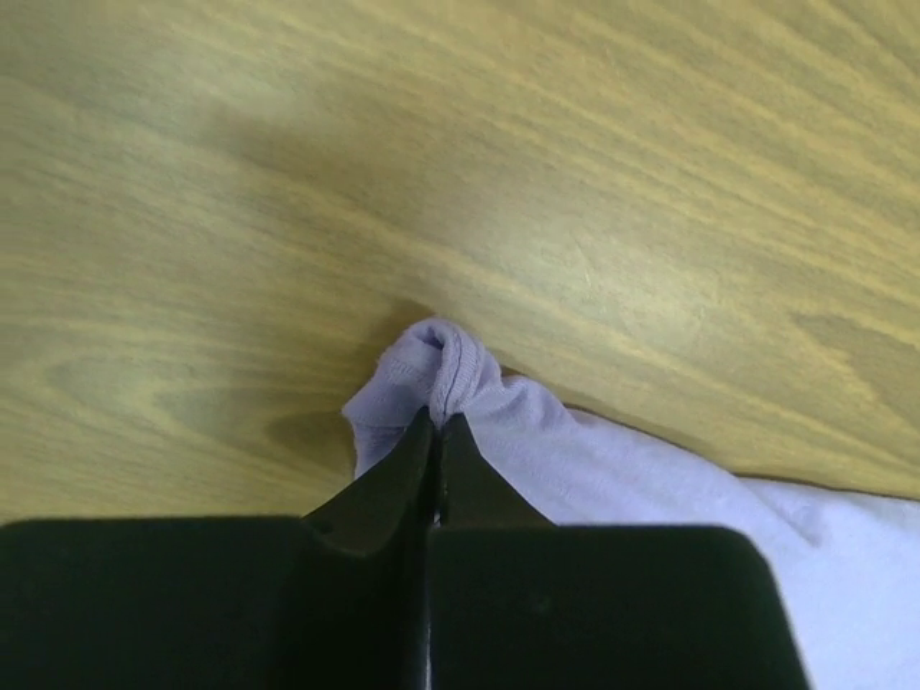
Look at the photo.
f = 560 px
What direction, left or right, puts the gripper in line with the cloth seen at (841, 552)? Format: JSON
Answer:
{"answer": "right"}
